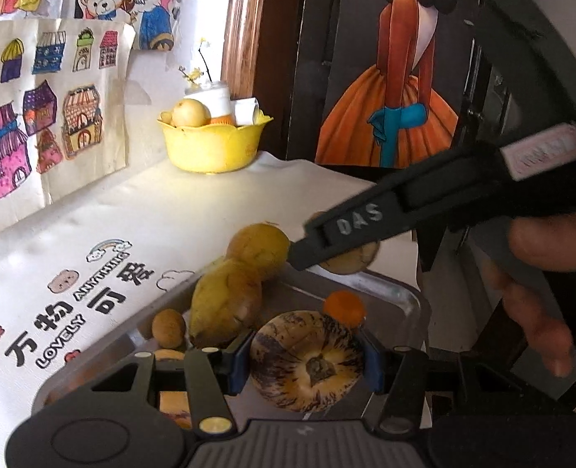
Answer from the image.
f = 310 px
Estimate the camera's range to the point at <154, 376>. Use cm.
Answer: 8.2 centimeters
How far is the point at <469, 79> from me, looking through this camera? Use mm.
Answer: 959 millimeters
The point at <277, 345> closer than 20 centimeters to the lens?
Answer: Yes
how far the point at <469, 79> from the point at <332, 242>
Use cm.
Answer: 125.2 centimeters
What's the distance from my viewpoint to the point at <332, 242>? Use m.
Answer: 0.133 meters
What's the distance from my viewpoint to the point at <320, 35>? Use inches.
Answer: 28.5 inches
